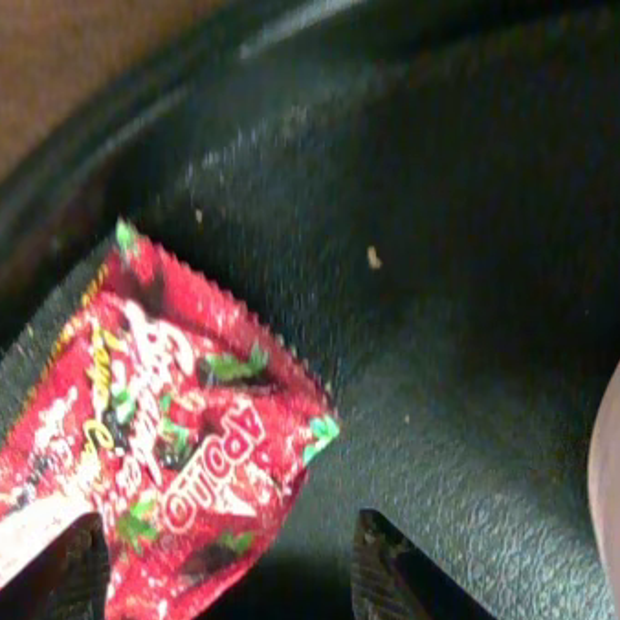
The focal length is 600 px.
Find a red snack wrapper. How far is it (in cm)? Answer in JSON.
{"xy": [173, 428], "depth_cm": 11.1}
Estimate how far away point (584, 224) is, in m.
0.106
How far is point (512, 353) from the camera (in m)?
0.114
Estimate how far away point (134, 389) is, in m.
0.113
